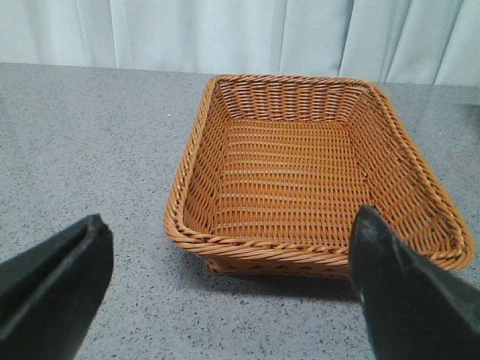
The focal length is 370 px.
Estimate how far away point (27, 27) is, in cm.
67.4
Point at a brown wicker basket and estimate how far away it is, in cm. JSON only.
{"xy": [314, 247], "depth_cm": 26.9}
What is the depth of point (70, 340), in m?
0.081
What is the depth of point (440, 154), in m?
0.507
